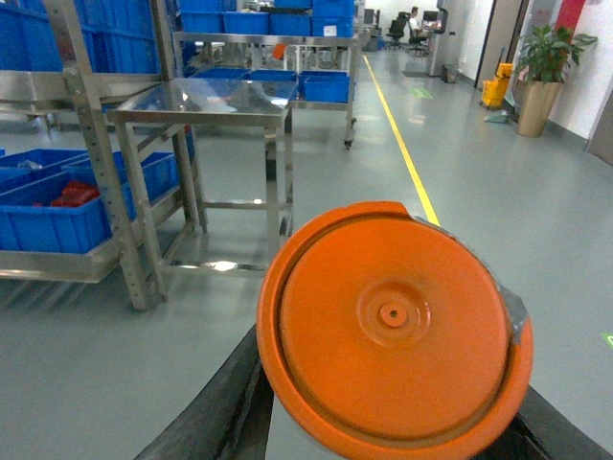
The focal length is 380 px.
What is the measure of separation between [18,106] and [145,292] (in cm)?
75.1

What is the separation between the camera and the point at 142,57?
1.54 meters

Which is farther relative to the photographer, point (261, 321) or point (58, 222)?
point (58, 222)

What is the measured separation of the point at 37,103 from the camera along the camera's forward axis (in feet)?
3.22

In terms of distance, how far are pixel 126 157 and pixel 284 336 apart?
134.2cm

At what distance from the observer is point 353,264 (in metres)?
0.07

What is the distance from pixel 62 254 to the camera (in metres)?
1.23

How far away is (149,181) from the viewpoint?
1732 millimetres

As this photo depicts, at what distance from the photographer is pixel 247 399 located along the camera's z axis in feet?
0.22

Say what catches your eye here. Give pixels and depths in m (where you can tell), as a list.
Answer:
- round orange cap [393,327]: 0.067 m
- desk [215,98]

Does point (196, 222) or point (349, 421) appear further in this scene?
point (196, 222)

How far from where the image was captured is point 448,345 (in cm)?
6.6

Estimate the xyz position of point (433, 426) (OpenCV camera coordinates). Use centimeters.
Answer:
(1.9, 3.0, 6.2)

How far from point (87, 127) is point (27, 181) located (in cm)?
69.2

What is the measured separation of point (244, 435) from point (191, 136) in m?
1.86

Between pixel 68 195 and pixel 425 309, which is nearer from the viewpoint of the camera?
pixel 425 309

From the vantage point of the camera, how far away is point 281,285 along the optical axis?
0.07m

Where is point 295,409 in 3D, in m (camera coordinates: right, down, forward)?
(-0.003, 0.028, 0.064)
